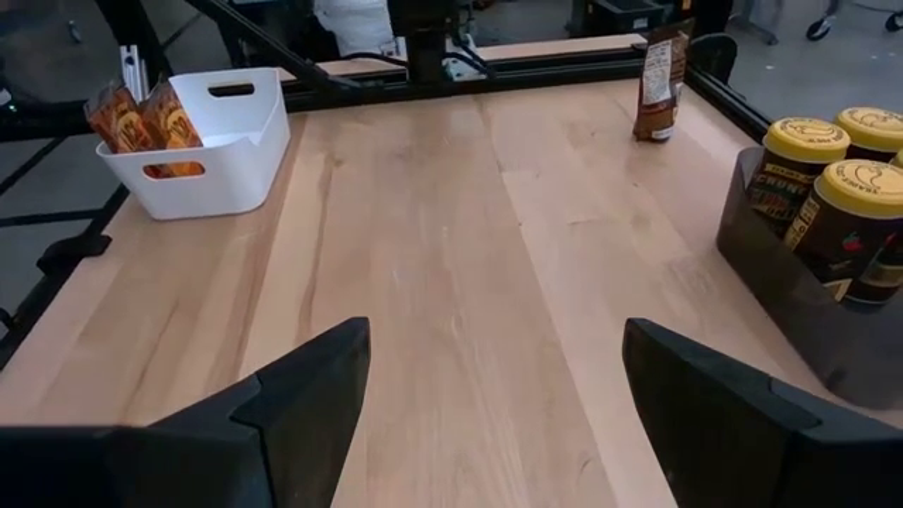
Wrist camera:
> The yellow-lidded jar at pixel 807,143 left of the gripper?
No.
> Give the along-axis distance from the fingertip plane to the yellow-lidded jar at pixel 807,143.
8.7 inches.
